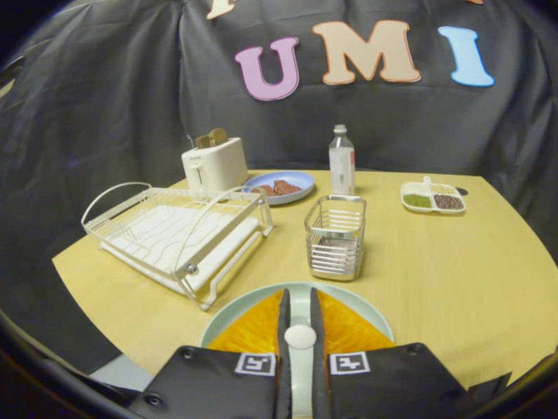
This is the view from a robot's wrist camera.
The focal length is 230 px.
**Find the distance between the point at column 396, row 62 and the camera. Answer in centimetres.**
roughly 53.3 centimetres

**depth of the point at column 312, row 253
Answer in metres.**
roughly 0.314 metres

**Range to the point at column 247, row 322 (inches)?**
roughly 4.0 inches

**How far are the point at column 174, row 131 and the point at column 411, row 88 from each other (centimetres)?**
roughly 108.2 centimetres

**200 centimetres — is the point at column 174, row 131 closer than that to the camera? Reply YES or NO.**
YES

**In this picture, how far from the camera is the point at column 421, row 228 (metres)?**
roughly 0.377 metres

